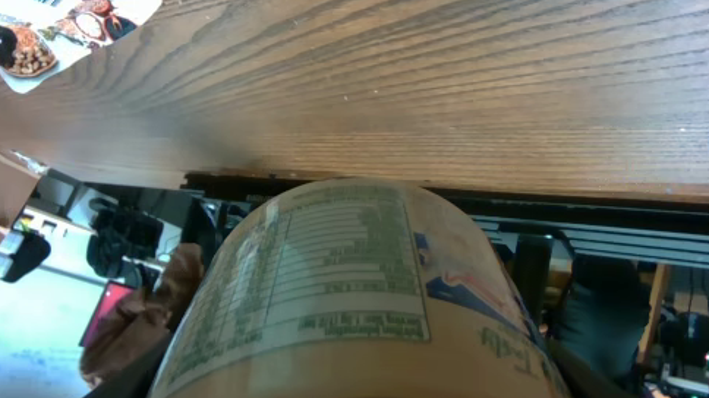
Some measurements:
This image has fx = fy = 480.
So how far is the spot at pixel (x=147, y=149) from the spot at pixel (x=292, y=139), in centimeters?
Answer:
23.8 cm
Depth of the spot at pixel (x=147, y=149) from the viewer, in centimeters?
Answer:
52.1 cm
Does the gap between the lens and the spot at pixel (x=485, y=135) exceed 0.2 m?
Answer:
yes
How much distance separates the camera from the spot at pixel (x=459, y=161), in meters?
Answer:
0.305 m
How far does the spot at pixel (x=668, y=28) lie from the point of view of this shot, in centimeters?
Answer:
15.4 cm
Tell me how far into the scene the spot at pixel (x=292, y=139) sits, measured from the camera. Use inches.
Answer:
14.2 in
